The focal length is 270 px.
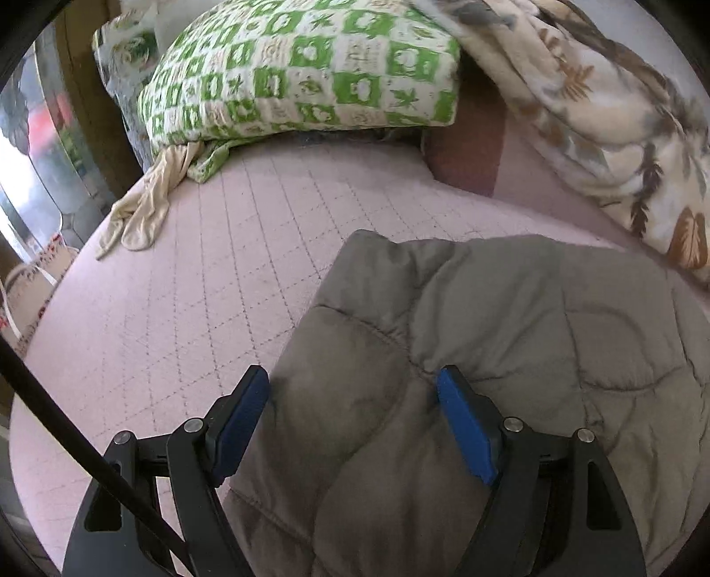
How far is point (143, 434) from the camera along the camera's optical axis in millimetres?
146

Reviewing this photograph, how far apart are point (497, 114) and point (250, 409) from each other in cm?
35.8

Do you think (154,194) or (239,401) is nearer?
(239,401)

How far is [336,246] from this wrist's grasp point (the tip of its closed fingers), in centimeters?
13.7

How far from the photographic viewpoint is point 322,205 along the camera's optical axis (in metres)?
0.271

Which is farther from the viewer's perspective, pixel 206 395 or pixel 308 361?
pixel 206 395

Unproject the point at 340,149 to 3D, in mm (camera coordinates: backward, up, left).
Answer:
(-324, 195, 17)

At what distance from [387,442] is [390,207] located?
0.764 ft

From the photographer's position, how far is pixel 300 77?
0.200 meters

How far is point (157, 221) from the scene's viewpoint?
27.7cm

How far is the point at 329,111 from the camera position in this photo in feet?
0.771

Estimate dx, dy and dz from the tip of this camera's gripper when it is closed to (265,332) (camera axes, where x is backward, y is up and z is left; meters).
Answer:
(-0.066, 0.008, 0.066)

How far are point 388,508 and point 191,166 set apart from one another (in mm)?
435

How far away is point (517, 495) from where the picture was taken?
42 mm

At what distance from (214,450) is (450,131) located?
374 millimetres

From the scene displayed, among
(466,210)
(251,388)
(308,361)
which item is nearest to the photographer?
(251,388)

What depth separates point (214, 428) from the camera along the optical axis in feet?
0.225

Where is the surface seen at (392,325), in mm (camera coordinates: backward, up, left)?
(-122, -13, -18)

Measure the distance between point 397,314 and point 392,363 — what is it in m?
0.023

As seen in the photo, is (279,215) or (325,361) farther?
(279,215)

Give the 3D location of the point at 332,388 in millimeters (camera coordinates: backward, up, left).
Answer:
(-108, -37, 9)

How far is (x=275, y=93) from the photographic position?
221mm

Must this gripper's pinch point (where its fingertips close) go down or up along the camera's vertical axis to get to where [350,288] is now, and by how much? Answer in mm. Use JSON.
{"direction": "up", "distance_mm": 39}

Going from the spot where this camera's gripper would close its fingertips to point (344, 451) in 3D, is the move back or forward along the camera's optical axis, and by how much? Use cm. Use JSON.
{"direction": "back", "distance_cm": 3.4}

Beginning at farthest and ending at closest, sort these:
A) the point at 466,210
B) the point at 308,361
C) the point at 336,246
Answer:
the point at 466,210 → the point at 336,246 → the point at 308,361

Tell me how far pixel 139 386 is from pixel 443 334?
0.768 feet

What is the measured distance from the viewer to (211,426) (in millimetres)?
69
